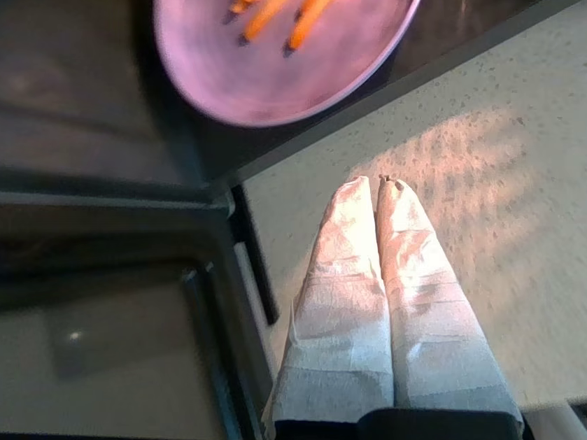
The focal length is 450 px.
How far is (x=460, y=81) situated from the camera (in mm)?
307

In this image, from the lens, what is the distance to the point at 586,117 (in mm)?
269

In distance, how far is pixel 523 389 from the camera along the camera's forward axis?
0.295m

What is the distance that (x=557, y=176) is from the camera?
11.01 inches

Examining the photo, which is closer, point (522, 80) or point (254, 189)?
point (522, 80)

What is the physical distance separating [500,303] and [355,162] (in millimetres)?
149

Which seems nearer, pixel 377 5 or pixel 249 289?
pixel 377 5

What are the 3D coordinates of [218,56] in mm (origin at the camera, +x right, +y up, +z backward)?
(-55, 121, -333)

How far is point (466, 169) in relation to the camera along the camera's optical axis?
308 mm

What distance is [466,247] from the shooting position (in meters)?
0.310

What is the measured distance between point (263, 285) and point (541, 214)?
22.6cm

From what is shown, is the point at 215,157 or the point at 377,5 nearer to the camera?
the point at 377,5

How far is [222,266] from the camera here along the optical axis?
0.375 meters

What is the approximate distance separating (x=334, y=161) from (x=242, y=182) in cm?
8.6

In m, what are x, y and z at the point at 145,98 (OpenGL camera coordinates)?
(-0.116, 0.095, -0.360)

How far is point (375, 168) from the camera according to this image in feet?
1.127

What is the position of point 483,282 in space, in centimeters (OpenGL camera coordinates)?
(13.4, -4.5, -30.5)

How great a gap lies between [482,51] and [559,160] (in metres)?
0.089

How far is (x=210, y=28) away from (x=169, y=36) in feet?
0.099

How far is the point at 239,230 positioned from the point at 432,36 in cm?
21.9

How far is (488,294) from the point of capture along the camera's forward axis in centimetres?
30.4
